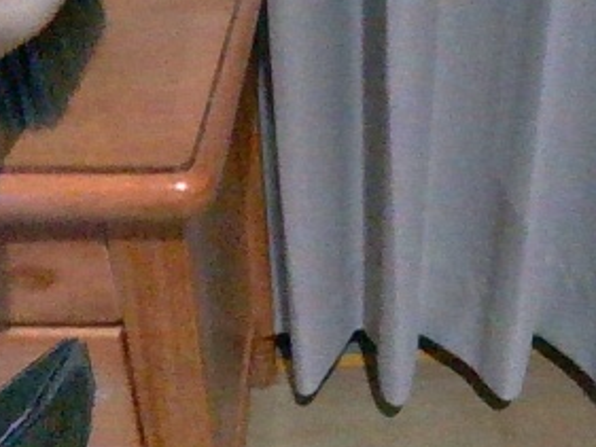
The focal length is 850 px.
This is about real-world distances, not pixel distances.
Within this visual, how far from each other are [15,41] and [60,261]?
0.109 meters

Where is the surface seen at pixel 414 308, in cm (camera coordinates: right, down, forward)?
(12.4, 8.9, 89.4)

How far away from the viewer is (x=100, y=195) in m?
0.396

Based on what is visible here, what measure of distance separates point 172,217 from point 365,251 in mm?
515

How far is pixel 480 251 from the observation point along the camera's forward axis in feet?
2.972

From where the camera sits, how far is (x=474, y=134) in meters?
0.818

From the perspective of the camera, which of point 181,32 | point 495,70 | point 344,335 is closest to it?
point 181,32

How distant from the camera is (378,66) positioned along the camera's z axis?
0.754 meters

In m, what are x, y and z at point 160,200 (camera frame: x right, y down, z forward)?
(-0.063, -0.011, 0.395)

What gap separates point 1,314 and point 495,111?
517 millimetres

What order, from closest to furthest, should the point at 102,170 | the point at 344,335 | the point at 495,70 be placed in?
the point at 102,170 < the point at 495,70 < the point at 344,335

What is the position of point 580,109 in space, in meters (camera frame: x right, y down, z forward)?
(0.269, -0.109, 0.783)

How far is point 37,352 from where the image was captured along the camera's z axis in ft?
1.514

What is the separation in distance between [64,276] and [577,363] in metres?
0.736

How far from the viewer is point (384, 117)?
774mm

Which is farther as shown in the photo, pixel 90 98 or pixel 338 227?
pixel 338 227

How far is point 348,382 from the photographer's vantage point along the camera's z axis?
1.107 meters

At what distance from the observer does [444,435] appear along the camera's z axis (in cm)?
102.5

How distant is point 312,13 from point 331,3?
21 millimetres

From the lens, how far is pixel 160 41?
0.523m

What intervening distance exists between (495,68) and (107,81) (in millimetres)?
424

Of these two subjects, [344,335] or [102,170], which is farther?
[344,335]
